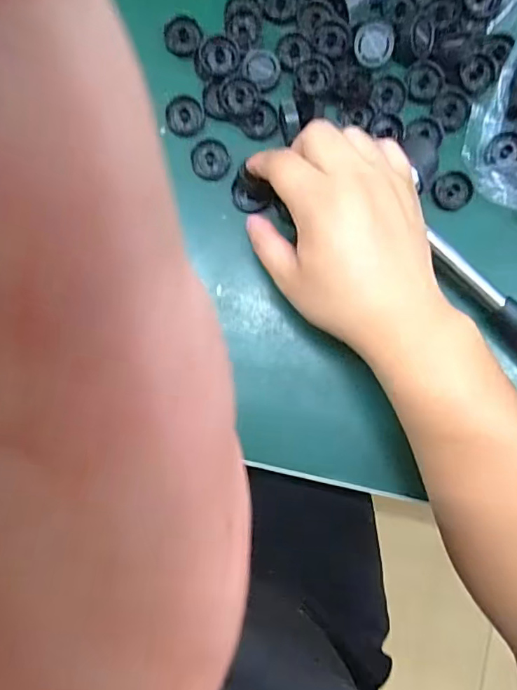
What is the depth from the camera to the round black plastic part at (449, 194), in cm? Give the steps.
Edges: (430, 191), (474, 191)
True size across the line of sight ~ 2.9 cm
Size in pixels = 474 - 430 = 44 px
Focal length ~ 510 px
Depth = focal length * true size / size in pixels = 510 * 2.9 / 44 = 33.6 cm
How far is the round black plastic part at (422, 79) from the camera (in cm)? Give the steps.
Edges: (425, 59), (425, 104)
True size across the line of sight ~ 3.0 cm
Size in pixels = 104 - 59 = 45 px
Depth = focal length * true size / size in pixels = 510 * 3.0 / 45 = 34.0 cm
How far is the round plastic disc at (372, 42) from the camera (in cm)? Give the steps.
Edges: (374, 21), (374, 68)
True size across the line of sight ~ 3.1 cm
Size in pixels = 68 - 21 = 47 px
Depth = focal length * true size / size in pixels = 510 * 3.1 / 47 = 33.6 cm
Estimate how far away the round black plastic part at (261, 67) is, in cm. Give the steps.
Edges: (262, 49), (262, 91)
True size across the line of sight ~ 2.7 cm
Size in pixels = 91 - 49 = 42 px
Depth = focal length * true size / size in pixels = 510 * 2.7 / 42 = 32.8 cm
